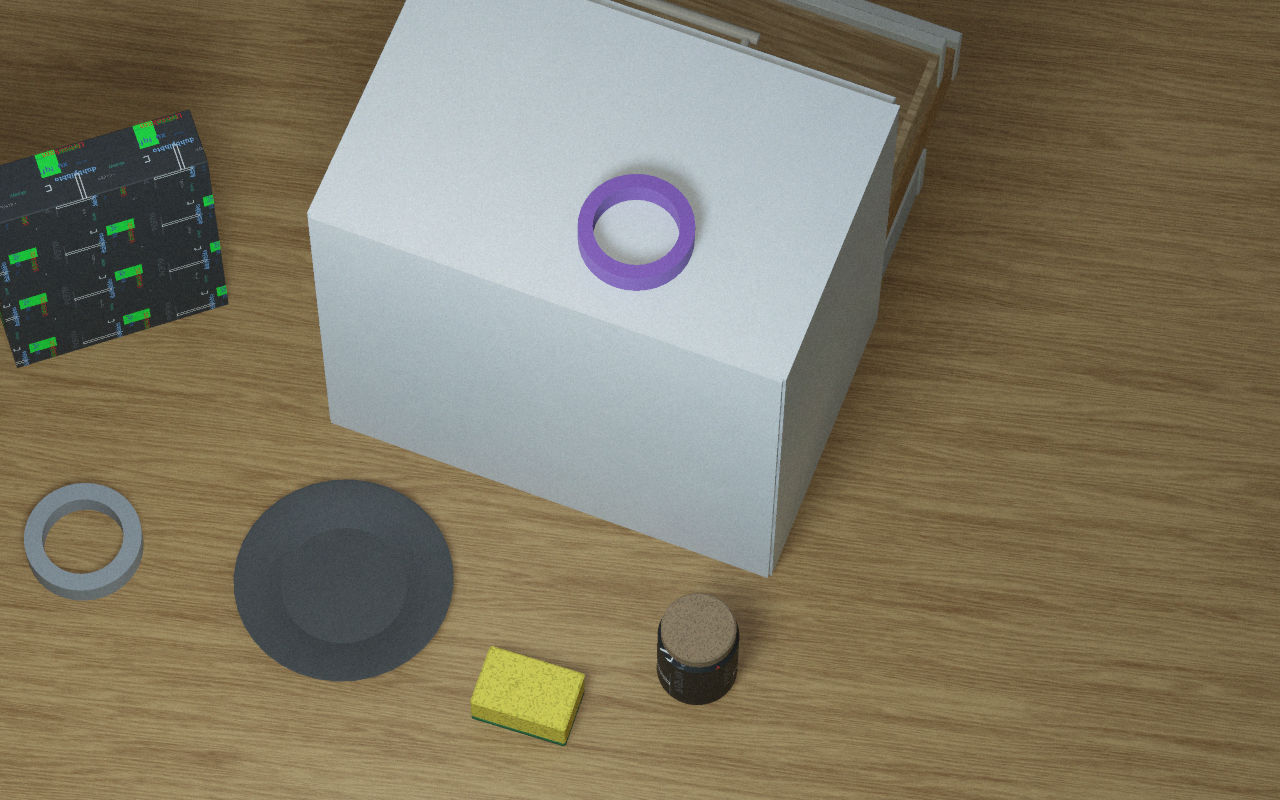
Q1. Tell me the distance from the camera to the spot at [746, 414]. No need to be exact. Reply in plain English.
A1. That's 4.6 m.

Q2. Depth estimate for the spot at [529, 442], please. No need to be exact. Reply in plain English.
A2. 4.8 m or so.

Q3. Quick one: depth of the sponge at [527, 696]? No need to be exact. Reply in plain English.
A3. It's about 4.8 m away.

